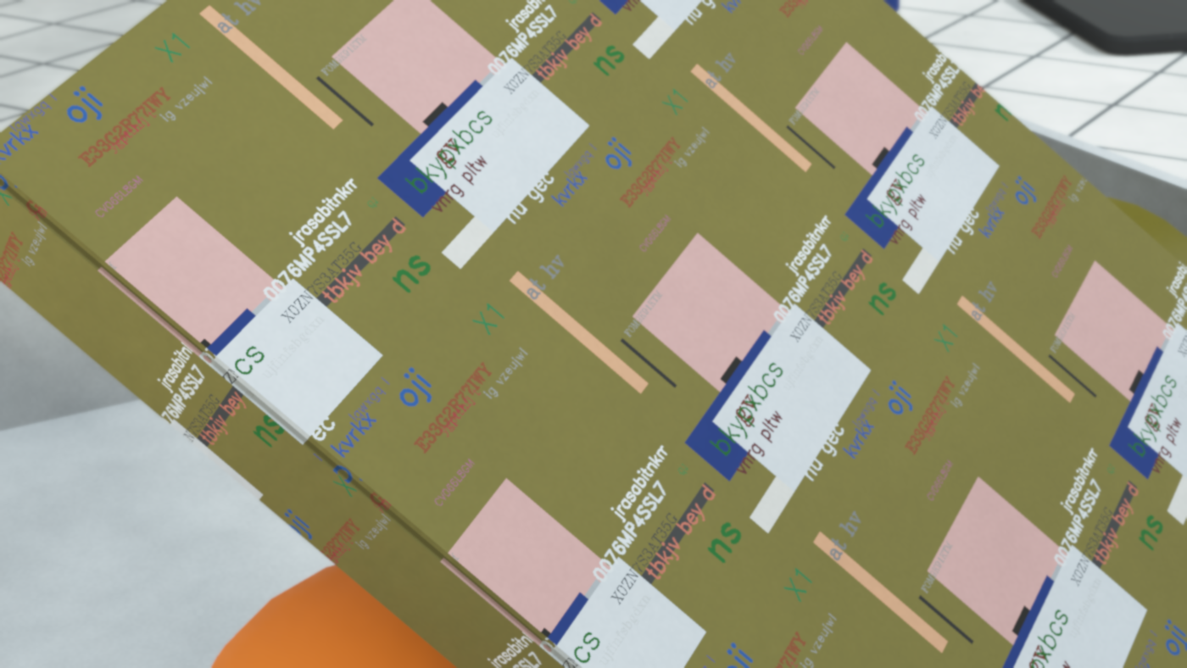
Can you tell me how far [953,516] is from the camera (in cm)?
27.1

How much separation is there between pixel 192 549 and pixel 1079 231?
0.212m

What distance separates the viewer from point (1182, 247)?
351 mm

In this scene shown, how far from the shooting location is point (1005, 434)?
0.283m

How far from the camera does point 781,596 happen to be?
0.250m

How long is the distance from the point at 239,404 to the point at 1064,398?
0.427ft

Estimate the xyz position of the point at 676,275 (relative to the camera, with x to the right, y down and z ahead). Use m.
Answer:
(0.012, -0.008, 0.268)

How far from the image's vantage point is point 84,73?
0.785ft

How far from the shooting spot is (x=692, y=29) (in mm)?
293

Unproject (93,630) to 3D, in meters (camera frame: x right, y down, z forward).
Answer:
(-0.103, 0.061, 0.394)

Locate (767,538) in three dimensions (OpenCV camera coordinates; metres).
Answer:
(0.023, 0.027, 0.254)

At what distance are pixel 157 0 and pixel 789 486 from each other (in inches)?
29.14

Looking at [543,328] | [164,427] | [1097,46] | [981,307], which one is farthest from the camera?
[1097,46]

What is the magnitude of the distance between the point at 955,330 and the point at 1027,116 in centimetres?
45.1

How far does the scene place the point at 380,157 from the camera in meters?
0.254

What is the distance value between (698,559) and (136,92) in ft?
0.306

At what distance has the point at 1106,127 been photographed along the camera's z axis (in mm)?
703

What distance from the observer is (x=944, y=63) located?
0.317 m

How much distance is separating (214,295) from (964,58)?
0.608 m

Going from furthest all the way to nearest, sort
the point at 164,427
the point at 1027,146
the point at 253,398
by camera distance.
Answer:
the point at 164,427
the point at 1027,146
the point at 253,398

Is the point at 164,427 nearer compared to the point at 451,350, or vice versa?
the point at 451,350

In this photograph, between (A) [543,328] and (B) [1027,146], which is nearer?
(A) [543,328]
